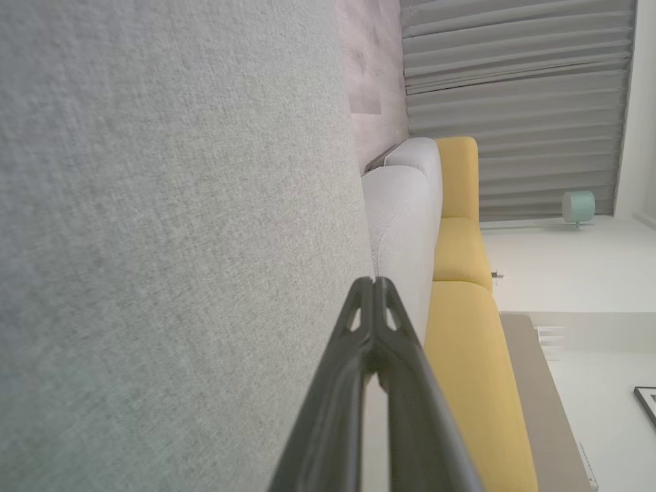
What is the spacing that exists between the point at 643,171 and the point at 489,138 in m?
1.490

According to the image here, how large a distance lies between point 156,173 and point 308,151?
0.129 metres

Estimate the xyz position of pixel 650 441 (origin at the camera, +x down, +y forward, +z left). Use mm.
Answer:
(856, 1206, -1398)

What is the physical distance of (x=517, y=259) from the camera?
2.527m

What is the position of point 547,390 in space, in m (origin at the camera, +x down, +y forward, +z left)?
(0.620, 1.290, -0.934)

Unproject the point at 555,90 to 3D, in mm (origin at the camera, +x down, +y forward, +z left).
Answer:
(-1477, 2926, -2130)

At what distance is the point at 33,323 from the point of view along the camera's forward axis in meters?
0.096

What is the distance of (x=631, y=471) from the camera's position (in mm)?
1121

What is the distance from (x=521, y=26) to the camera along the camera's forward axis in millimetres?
2870

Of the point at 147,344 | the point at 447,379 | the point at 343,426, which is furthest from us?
the point at 447,379

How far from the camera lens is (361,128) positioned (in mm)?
1781

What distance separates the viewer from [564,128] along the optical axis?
2997 millimetres

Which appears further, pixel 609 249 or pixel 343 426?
pixel 609 249

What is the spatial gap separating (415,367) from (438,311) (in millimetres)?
1480

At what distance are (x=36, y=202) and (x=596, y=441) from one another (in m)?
1.938

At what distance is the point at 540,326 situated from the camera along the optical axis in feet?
5.988

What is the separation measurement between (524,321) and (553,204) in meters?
2.119

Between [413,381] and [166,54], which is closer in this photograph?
[413,381]

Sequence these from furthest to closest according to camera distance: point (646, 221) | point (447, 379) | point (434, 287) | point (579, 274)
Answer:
1. point (646, 221)
2. point (579, 274)
3. point (434, 287)
4. point (447, 379)

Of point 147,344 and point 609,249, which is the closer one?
point 147,344

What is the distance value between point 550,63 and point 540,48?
0.171m

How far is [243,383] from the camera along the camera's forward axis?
166 millimetres

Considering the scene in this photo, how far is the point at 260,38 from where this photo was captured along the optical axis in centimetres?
19.7
